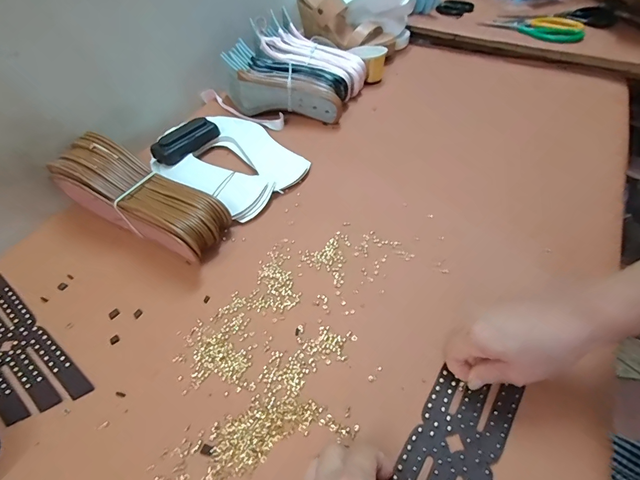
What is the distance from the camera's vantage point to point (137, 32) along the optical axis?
58.5cm

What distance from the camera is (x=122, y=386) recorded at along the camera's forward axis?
35.2cm

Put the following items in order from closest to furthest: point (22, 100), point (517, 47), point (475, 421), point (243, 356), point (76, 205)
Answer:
point (475, 421) → point (243, 356) → point (22, 100) → point (76, 205) → point (517, 47)

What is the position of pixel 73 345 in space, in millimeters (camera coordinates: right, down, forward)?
(-258, 111, 378)

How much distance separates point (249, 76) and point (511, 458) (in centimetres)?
59.3

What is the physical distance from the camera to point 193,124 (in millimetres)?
566

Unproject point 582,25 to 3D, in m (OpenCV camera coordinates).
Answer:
(0.502, -0.411, 0.690)

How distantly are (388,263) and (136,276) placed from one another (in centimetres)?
30.5

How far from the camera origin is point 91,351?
1.230 ft

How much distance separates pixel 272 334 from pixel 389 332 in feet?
0.40

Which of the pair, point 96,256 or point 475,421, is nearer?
point 475,421

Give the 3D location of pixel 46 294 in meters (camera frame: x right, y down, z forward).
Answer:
(-0.320, 0.063, 0.421)

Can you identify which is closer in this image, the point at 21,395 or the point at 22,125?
the point at 21,395

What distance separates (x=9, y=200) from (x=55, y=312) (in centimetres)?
16.9

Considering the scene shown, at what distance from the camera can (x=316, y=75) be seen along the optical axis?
1.997 feet

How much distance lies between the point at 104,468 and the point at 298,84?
54.2cm

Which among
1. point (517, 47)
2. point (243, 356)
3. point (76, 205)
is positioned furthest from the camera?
point (517, 47)

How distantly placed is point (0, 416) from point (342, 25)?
83.1 centimetres

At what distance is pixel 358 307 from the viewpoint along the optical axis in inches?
15.63

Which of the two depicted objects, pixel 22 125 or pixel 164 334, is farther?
pixel 22 125

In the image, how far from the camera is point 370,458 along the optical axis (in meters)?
0.27

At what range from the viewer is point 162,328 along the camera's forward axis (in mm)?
393

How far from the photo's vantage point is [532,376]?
0.931 ft
